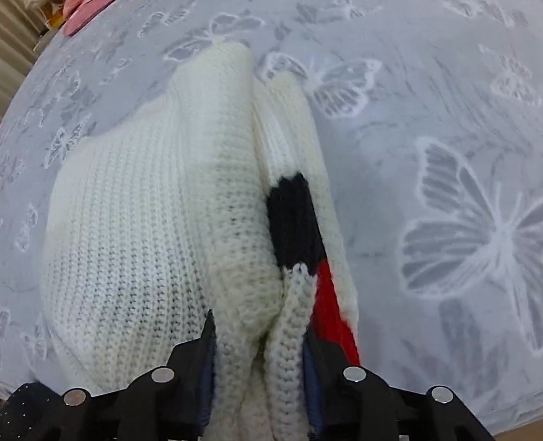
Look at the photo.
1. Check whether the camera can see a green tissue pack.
No
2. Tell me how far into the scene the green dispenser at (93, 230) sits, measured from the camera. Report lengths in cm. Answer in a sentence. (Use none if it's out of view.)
none
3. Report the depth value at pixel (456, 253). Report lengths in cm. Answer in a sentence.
The estimated depth of pixel (456, 253) from the camera is 15.5 centimetres.
